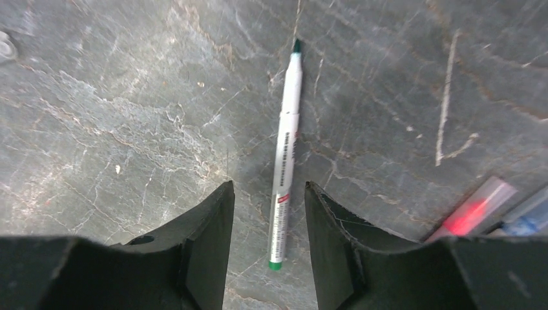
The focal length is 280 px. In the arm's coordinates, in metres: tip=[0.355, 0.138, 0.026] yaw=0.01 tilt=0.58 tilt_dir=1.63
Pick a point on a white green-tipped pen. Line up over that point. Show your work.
White green-tipped pen: at (286, 155)
Going straight down, the gripper lands at: (270, 180)
Error right in the image ≈ 0.008 m
Error up in the image ≈ 0.016 m
Image right, in the arm's axes = (cos(yaw), sin(yaw)) = (cos(0.01), sin(0.01)) = (1.000, 0.010)
Image up, in the arm's axes = (-sin(yaw), cos(yaw)) = (-0.010, 1.000)
Move = error right · image right + error up · image up = 0.008 · (1.000, 0.010) + 0.016 · (-0.010, 1.000) = (0.008, 0.016) m
Target = tip + move = (0.355, 0.138) + (0.008, 0.016) = (0.363, 0.154) m
Distance to move = √(0.008² + 0.016²) = 0.018 m
Lined up before the move (within 0.02 m)? 0.018 < 0.02, so yes
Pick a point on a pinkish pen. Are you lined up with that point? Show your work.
Pinkish pen: at (475, 212)
Going straight down, the gripper lands at: (270, 180)
Error right in the image ≈ 0.114 m
Error up in the image ≈ -0.016 m
Image right, in the arm's axes = (cos(yaw), sin(yaw)) = (cos(0.01), sin(0.01)) = (1.000, 0.010)
Image up, in the arm's axes = (-sin(yaw), cos(yaw)) = (-0.010, 1.000)
Move = error right · image right + error up · image up = 0.114 · (1.000, 0.010) + (-0.016) · (-0.010, 1.000) = (0.114, -0.015) m
Target = tip + move = (0.355, 0.138) + (0.114, -0.015) = (0.469, 0.123) m
Distance to move = √(0.114² + (-0.015)²) = 0.115 m
Lined up (within 0.02 m)? 0.115 ≥ 0.02, so no
